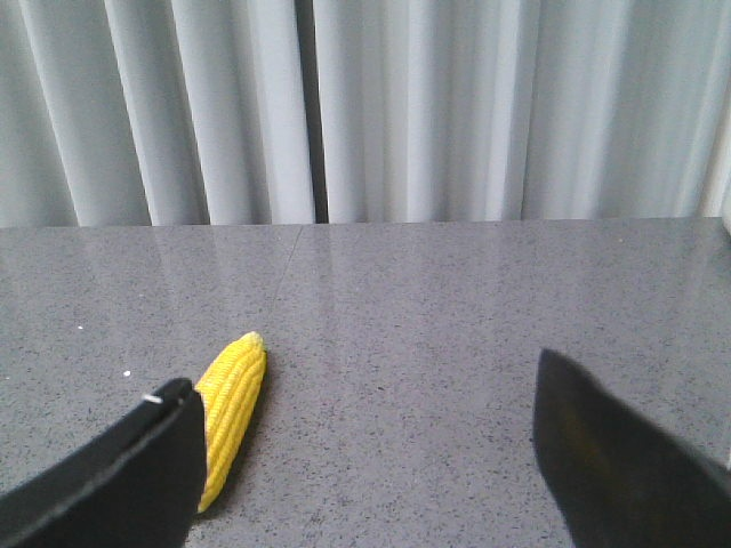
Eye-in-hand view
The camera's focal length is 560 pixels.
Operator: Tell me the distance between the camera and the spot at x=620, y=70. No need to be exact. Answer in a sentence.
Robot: The spot at x=620, y=70 lies at roughly 704 mm from the camera.
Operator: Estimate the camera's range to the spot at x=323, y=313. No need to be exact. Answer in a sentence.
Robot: Measured from the camera, the spot at x=323, y=313 is 595 mm away.
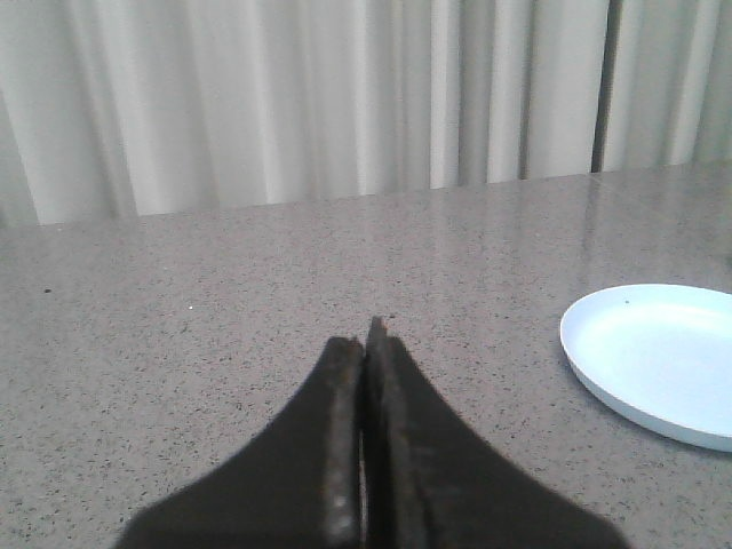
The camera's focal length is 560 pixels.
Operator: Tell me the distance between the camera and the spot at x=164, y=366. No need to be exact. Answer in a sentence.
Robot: The spot at x=164, y=366 lies at roughly 446 mm from the camera.
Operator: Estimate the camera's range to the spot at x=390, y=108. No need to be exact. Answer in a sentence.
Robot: Measured from the camera, the spot at x=390, y=108 is 783 mm away.
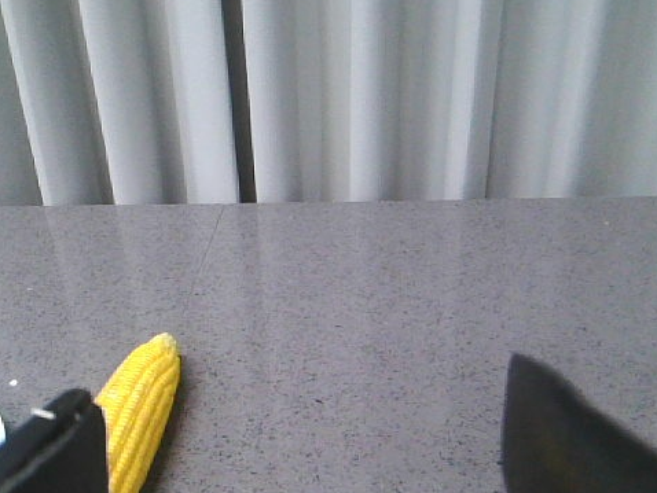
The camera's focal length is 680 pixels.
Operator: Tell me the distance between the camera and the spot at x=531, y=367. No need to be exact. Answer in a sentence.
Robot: The spot at x=531, y=367 lies at roughly 116 mm from the camera.
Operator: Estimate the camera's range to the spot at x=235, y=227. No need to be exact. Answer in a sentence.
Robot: Measured from the camera, the spot at x=235, y=227 is 750 mm away.
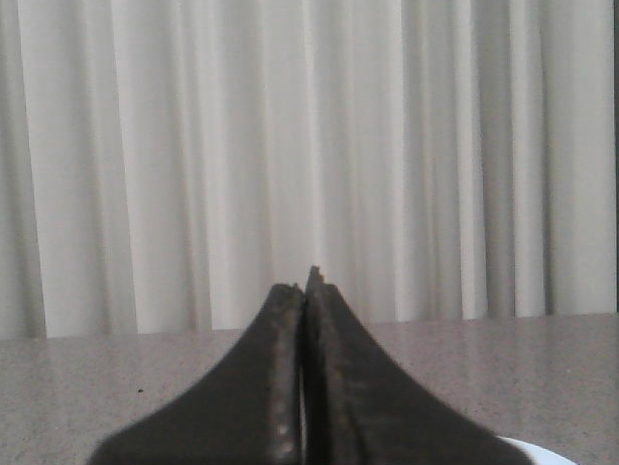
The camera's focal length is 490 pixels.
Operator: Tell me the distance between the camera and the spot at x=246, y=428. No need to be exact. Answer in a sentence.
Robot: The spot at x=246, y=428 lies at roughly 63 mm from the camera.
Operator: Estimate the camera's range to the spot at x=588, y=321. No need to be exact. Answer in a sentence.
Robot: Measured from the camera, the spot at x=588, y=321 is 783 mm away.
